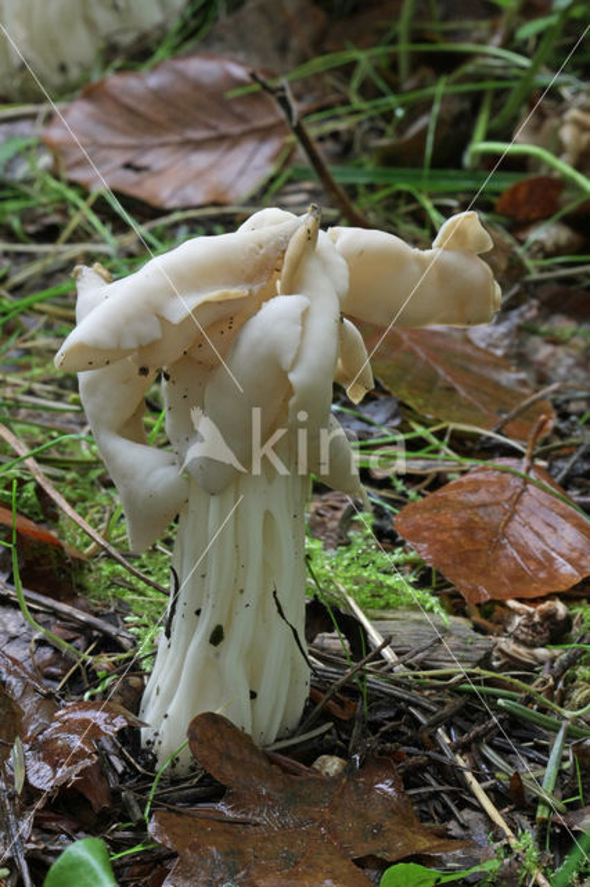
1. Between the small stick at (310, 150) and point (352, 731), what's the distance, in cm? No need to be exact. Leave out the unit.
16
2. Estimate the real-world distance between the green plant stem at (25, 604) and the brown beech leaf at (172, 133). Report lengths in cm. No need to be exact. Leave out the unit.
24
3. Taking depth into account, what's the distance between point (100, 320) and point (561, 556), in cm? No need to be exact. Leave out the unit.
11
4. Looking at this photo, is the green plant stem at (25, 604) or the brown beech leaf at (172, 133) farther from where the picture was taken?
brown beech leaf
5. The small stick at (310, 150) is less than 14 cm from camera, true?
no
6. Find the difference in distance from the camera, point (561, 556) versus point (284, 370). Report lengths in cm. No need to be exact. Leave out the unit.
6
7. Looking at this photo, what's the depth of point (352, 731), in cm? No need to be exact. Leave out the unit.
23
